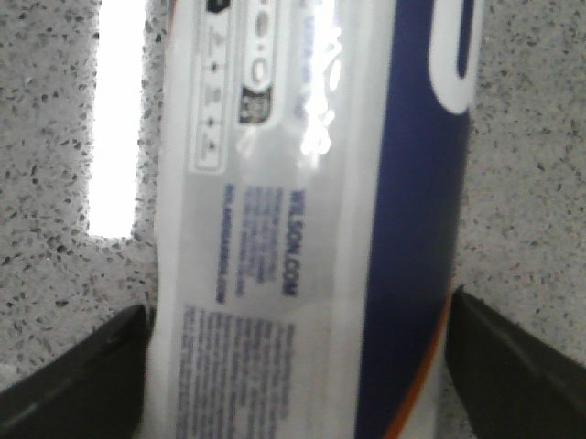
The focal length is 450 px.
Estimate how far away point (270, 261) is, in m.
0.079
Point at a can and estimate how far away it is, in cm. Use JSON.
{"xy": [316, 121], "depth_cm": 7.6}
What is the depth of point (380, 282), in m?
0.081
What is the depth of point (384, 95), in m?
0.077
